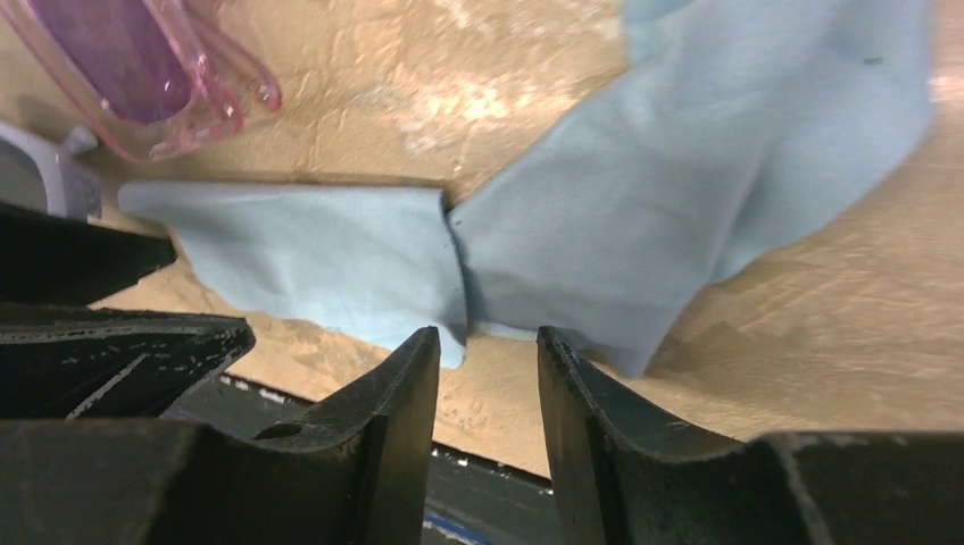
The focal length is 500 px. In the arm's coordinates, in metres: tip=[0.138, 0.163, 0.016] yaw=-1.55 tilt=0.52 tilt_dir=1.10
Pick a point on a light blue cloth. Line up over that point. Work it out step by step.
Light blue cloth: at (764, 112)
Going straight down, the gripper lands at: (503, 341)
Error right in the picture ≈ 0.055 m
Error up in the picture ≈ 0.081 m
Picture right, in the arm's axes = (cos(yaw), sin(yaw)) = (cos(-1.55), sin(-1.55)) = (0.021, -1.000)
Picture up, in the arm's axes = (-sin(yaw), cos(yaw)) = (1.000, 0.021)
Move = error right × picture right + error up × picture up = 0.055 × (0.021, -1.000) + 0.081 × (1.000, 0.021) = (0.082, -0.053) m
Goal = tip + move = (0.138, 0.163) + (0.082, -0.053) = (0.220, 0.110) m
Length of the move = √(0.082² + (-0.053)²) = 0.098 m
Lined up before moving (within 0.02 m)? 0.098 ≥ 0.02, so no
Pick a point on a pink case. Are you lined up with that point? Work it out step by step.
Pink case: at (161, 80)
Going straight down, the gripper lands at: (503, 341)
Error right in the picture ≈ -0.086 m
Error up in the picture ≈ 0.076 m
Picture right, in the arm's axes = (cos(yaw), sin(yaw)) = (cos(-1.55), sin(-1.55)) = (0.021, -1.000)
Picture up, in the arm's axes = (-sin(yaw), cos(yaw)) = (1.000, 0.021)
Move = error right × picture right + error up × picture up = -0.086 × (0.021, -1.000) + 0.076 × (1.000, 0.021) = (0.074, 0.088) m
Goal = tip + move = (0.138, 0.163) + (0.074, 0.088) = (0.212, 0.251) m
Length of the move = √(0.074² + 0.088²) = 0.115 m
Lined up (within 0.02 m)? 0.115 ≥ 0.02, so no
